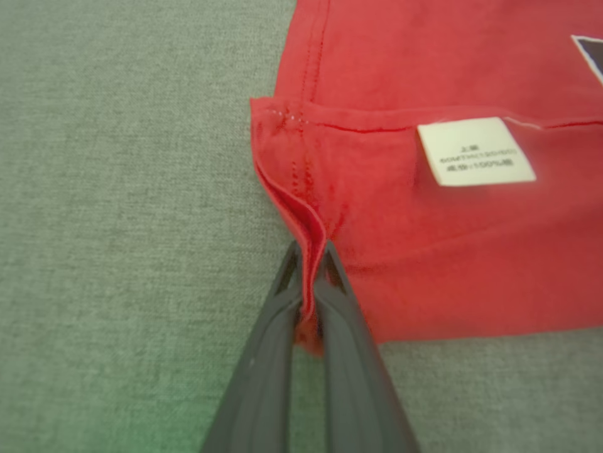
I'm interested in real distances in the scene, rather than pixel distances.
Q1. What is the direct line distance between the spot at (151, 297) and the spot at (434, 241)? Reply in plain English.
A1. I'd say 9.3 centimeters.

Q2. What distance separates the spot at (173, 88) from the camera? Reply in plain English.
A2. I'd estimate 12.4 centimeters.

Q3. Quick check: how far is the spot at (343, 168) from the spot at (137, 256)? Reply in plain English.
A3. About 7.7 centimeters, straight-line.

